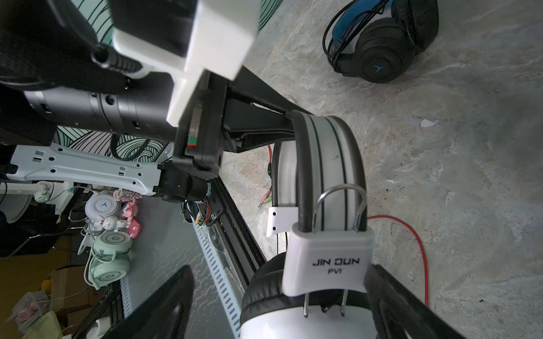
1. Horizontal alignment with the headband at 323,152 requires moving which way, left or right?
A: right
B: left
A
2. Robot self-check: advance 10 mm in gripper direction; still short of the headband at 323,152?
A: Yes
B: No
A
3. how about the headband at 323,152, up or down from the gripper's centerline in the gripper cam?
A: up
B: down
A
